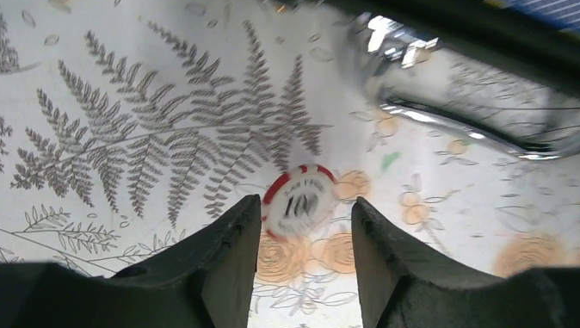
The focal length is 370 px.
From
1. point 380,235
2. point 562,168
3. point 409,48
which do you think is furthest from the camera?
point 562,168

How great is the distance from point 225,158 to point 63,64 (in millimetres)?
86

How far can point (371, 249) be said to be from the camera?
0.306 ft

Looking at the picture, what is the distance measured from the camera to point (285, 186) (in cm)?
19.3

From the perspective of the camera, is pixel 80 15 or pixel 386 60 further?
pixel 80 15

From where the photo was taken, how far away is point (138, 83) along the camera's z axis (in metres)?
0.177

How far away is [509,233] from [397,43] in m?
0.134

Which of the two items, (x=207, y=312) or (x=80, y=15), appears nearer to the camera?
(x=207, y=312)

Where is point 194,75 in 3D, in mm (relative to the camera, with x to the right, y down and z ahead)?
(-45, -42, 175)

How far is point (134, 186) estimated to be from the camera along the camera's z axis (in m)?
0.194

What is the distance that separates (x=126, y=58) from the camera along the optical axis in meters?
0.173

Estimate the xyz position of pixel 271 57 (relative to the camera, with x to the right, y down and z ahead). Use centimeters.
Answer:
(-0.8, -5.0, 17.2)

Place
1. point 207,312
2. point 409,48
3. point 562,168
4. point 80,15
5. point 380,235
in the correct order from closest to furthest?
point 207,312 < point 380,235 < point 409,48 < point 80,15 < point 562,168

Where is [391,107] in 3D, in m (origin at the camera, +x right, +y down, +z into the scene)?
(0.048, -0.027, 0.171)

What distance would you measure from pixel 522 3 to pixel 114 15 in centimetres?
17.2

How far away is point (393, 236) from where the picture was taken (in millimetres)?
100

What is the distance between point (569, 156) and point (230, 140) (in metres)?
0.164

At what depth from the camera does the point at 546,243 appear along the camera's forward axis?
7.97 inches

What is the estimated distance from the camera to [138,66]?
0.573ft

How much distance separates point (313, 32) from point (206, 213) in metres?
0.107

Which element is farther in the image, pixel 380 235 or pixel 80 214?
pixel 80 214

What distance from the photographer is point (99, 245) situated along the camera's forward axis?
0.674ft

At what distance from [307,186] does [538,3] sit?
0.418 ft
